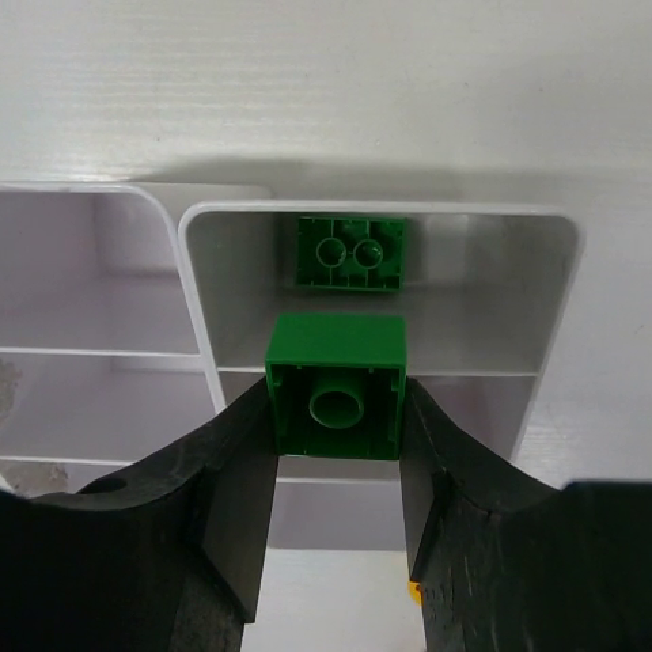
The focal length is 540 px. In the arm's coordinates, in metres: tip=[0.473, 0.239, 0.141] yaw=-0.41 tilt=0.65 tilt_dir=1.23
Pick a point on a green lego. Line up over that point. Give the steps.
Green lego: at (334, 366)
Spot straight below the gripper: (338, 390)
Offset right in the picture ≈ 0.002 m
Offset up in the picture ≈ 0.014 m
Picture right, in the arm's axes = (cos(yaw), sin(yaw)) = (cos(-0.41), sin(-0.41)) = (0.917, -0.399)
Picture up, in the arm's axes = (-sin(yaw), cos(yaw)) = (0.399, 0.917)
Move = offset right × picture right + offset up × picture up = 0.002 × (0.917, -0.399) + 0.014 × (0.399, 0.917) = (0.007, 0.012) m
Goal = tip + move = (0.473, 0.239) + (0.007, 0.012) = (0.480, 0.251) m
Length of the move = √(0.007² + 0.012²) = 0.014 m
Already lined up (within 0.02 m)? 0.014 < 0.02, so yes
